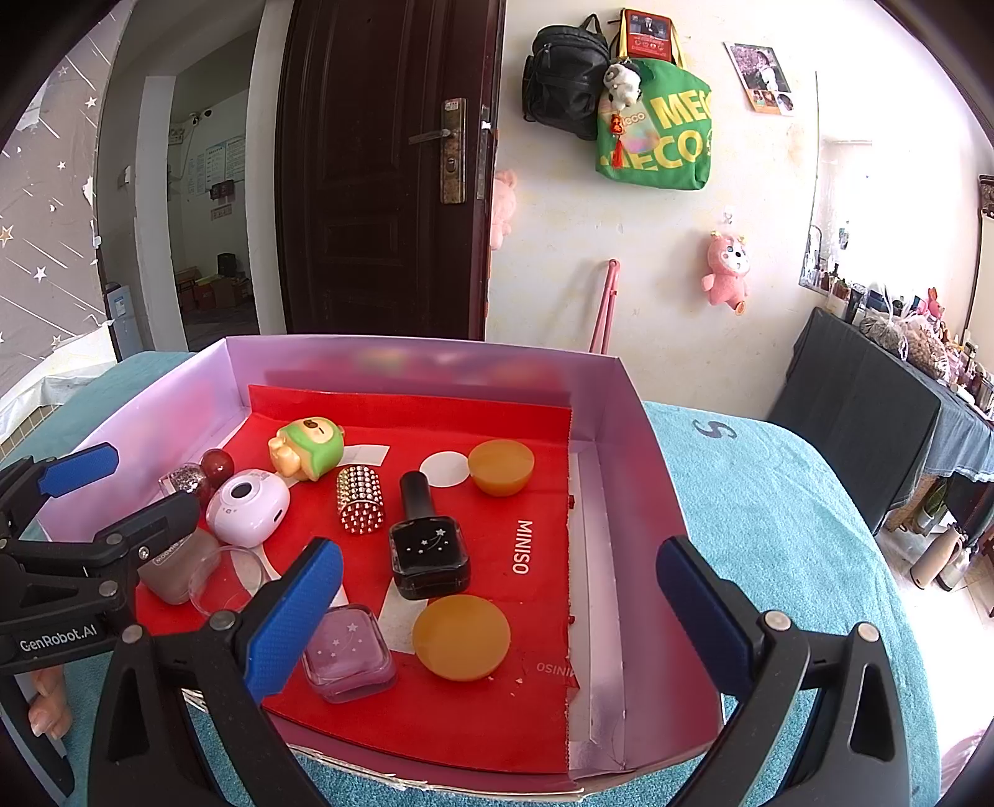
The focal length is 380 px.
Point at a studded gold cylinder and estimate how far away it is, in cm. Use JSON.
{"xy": [360, 497], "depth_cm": 18.3}
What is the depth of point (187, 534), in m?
0.11
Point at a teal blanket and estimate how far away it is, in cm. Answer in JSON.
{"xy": [771, 516], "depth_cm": 20.3}
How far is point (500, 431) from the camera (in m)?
0.25
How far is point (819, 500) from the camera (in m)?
0.21
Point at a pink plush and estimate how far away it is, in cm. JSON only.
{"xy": [726, 253], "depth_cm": 85.1}
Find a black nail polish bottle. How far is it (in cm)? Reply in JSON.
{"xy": [429, 556], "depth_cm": 15.3}
